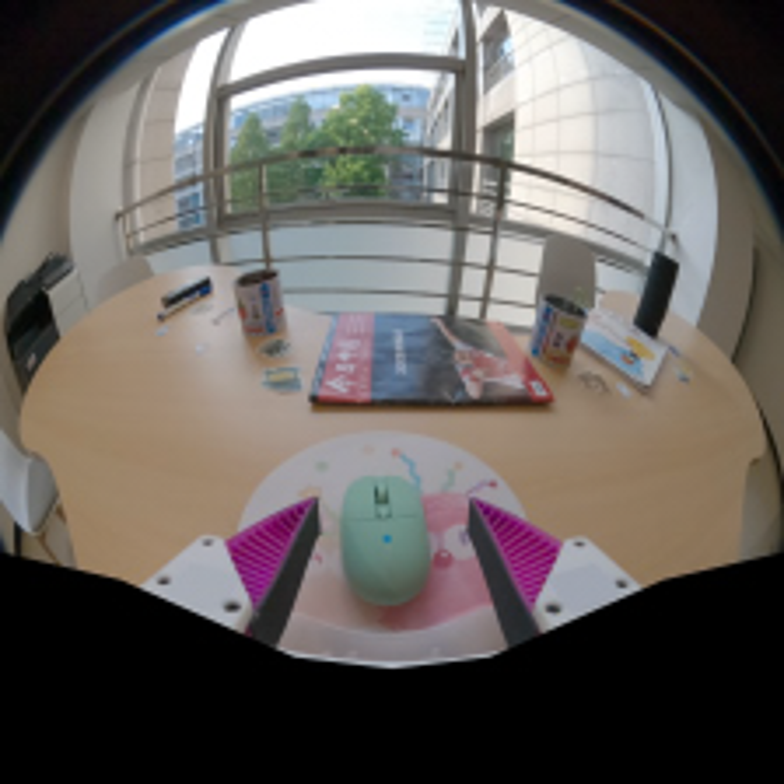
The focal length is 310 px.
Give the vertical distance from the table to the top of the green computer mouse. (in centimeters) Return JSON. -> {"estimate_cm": 4.1}
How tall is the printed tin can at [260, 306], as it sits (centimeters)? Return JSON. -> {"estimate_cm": 8.6}
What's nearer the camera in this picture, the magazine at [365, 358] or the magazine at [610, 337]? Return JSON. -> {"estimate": "magazine at [365, 358]"}
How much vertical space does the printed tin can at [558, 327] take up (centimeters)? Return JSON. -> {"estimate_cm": 8.4}
